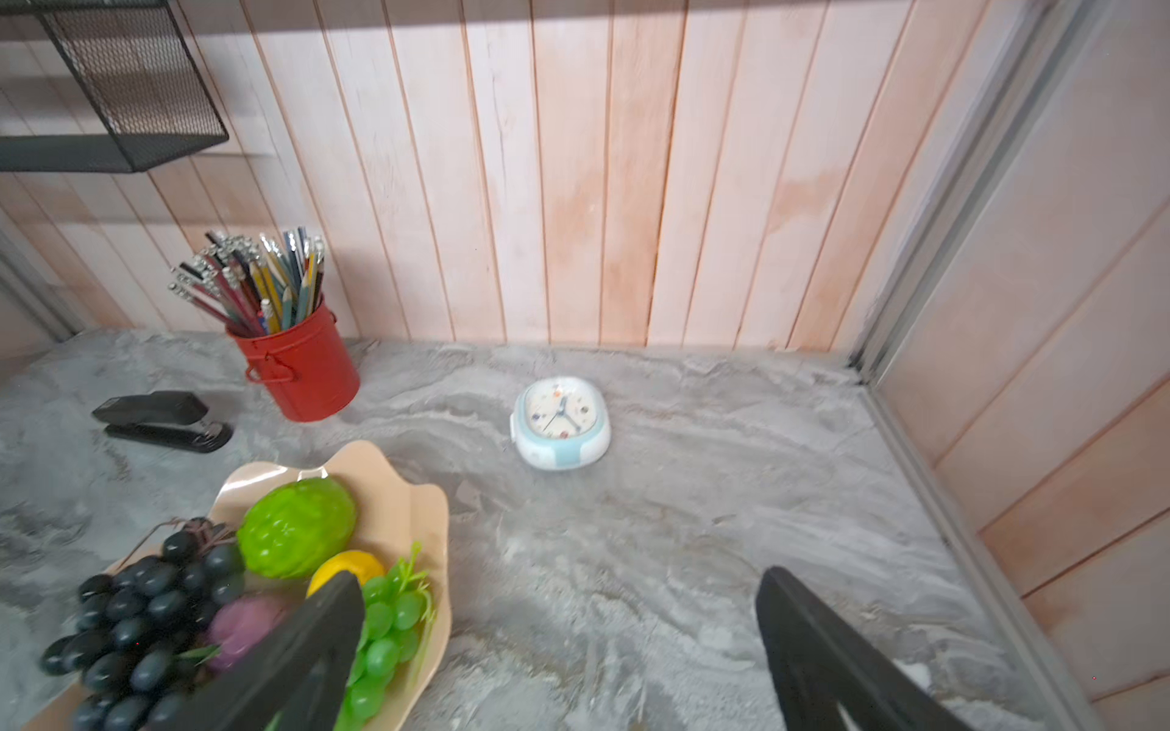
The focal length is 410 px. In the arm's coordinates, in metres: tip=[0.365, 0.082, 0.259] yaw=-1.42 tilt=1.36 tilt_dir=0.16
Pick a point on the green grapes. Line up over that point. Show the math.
Green grapes: pixel (386, 626)
Where the gripper would land: below the image
Gap right in the image ≈ -0.113 m
Gap up in the image ≈ 0.059 m
Image right, in the arm's axes = (cos(yaw), sin(yaw)) = (cos(-1.42), sin(-1.42)) = (0.150, -0.989)
Image up, in the arm's axes = (-sin(yaw), cos(yaw)) = (0.989, 0.150)
Move = gap right × image right + gap up × image up = -0.113 × (0.150, -0.989) + 0.059 × (0.989, 0.150) = (0.041, 0.121) m
Target = tip + move = (0.365, 0.082) + (0.041, 0.121) = (0.406, 0.203) m
Length of the move = √(0.041² + 0.121²) = 0.128 m
Lined up already (within 0.02 m)? 0.128 ≥ 0.02, so no
